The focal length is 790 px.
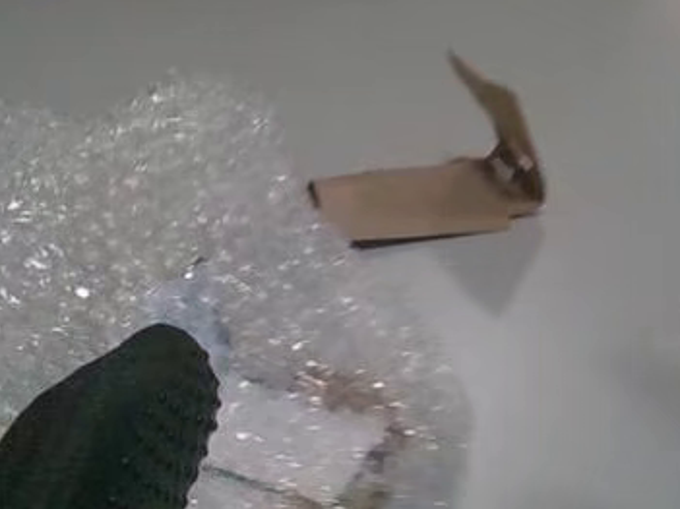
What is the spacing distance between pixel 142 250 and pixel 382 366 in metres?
0.075

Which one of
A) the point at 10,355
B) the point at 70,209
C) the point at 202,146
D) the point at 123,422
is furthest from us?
the point at 202,146

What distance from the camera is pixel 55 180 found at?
226mm

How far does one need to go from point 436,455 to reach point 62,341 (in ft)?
0.342

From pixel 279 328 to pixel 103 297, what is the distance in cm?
4.9

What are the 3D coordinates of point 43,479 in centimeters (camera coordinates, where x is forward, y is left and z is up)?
(6.7, 2.5, -1.9)

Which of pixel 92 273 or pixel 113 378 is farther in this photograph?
pixel 92 273

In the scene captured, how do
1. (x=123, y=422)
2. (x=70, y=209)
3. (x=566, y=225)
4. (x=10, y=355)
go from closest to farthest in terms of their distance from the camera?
(x=123, y=422) < (x=10, y=355) < (x=70, y=209) < (x=566, y=225)

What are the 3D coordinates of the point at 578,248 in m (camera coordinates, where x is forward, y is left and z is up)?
(0.314, -0.097, 0.002)

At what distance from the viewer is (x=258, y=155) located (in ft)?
0.832

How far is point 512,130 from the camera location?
12.98 inches

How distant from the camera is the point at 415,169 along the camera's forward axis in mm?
362

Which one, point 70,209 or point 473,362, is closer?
point 70,209

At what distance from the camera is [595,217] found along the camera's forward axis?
33.2cm

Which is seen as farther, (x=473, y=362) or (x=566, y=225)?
(x=566, y=225)

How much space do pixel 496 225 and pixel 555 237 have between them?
2.4 cm

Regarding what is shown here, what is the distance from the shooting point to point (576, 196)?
346mm

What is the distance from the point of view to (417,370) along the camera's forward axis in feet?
0.767

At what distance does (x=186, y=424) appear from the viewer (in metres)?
0.091

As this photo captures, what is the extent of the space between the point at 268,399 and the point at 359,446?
0.095ft

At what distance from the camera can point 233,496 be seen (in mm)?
190

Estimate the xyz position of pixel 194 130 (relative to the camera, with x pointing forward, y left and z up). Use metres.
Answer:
(0.251, 0.045, 0.039)
